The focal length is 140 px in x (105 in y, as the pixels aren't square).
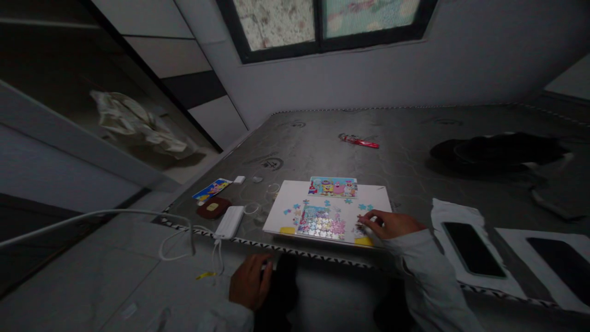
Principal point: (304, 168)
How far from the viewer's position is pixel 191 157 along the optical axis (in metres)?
1.44

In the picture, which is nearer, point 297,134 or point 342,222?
point 342,222

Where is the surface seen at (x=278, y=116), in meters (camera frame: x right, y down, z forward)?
(-0.250, -0.671, 1.395)

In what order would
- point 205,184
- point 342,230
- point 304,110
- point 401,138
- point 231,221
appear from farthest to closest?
point 304,110 → point 401,138 → point 205,184 → point 231,221 → point 342,230

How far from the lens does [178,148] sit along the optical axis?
1190mm

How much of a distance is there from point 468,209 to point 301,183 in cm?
58.1

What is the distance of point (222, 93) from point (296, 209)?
166.1 cm

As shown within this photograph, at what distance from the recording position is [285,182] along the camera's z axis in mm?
521

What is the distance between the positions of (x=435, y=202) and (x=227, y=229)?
768 mm

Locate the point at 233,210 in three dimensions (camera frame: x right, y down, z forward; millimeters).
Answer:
(-281, 222, 570)

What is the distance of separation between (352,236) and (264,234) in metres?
0.32

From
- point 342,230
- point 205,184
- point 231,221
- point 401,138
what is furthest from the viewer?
point 401,138

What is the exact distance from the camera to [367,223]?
1.012 feet

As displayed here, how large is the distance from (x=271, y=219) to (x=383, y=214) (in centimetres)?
29.4

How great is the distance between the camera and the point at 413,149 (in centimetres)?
76.2

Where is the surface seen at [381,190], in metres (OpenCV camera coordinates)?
(0.241, 0.089, 0.445)

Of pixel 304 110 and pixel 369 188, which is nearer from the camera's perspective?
pixel 369 188

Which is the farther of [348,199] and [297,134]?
[297,134]

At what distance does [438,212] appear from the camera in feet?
1.60

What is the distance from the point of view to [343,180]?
49.0cm

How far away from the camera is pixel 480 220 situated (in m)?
0.45

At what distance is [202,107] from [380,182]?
4.824 ft

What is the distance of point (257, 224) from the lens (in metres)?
0.54
